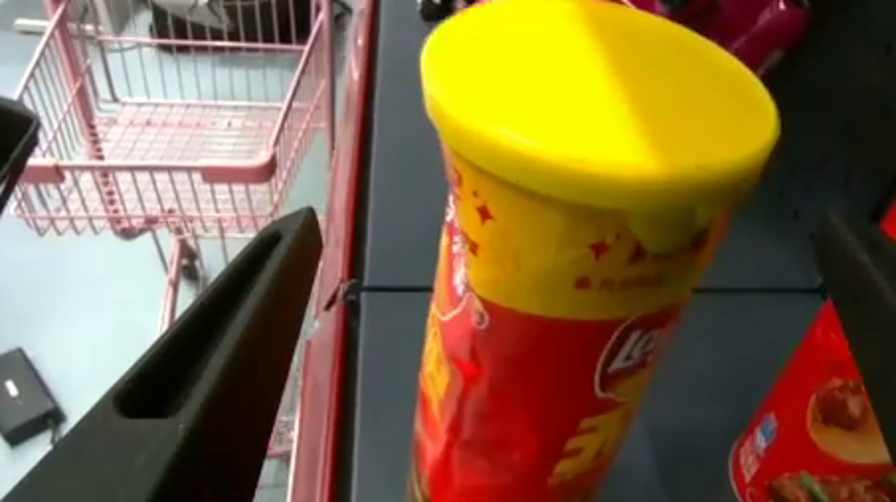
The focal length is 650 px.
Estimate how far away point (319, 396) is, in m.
0.33
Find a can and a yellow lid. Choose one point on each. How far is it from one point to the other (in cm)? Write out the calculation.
Can: at (606, 153), depth ≈ 10.3 cm
Yellow lid: at (588, 101), depth ≈ 11.4 cm
Offset in the image plane ≈ 1.1 cm
Depth offset = 11.4 - 10.3 = 1.1 cm
Distance = √(offset in the image plane² + depth offset²) = √(1.1² + 1.1²) = 1.6 cm
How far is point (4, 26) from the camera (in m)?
2.25
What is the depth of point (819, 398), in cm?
24.1
